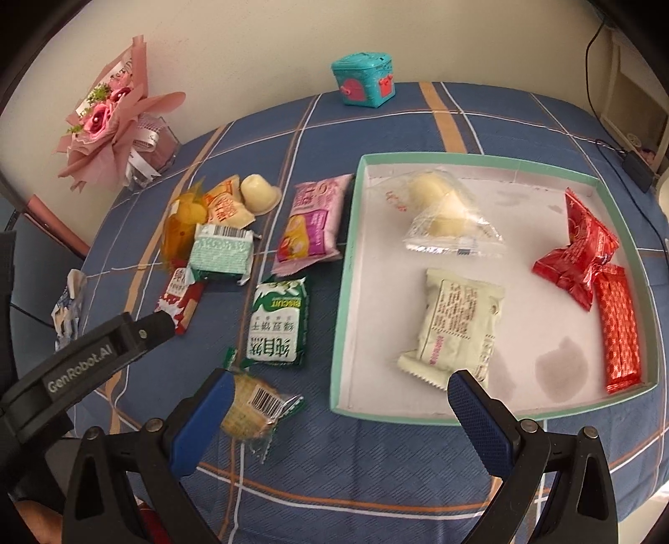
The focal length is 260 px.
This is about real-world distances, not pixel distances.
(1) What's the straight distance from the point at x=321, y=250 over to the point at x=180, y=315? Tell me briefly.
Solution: Somewhere around 0.161 m.
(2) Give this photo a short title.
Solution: Gripper Above Packaged Snacks
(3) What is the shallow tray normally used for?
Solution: Holding or carrying items
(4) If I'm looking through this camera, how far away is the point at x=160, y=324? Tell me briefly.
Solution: That's 0.128 m.
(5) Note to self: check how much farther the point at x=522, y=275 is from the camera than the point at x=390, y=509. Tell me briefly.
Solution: 0.044 m behind.
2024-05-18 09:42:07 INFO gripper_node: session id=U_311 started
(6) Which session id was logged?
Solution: The logged session id is U_311.
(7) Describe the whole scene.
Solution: A black gripper with blue pads reaches over a table covered by a blue cloth with orange and white lines. Small packaged snacks lie on the cloth and in a white tray with a green rim. A pink bouquet and a small teal box sit near the wall.
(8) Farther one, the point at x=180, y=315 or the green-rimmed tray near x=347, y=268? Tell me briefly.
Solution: The point at x=180, y=315 sits farther back.
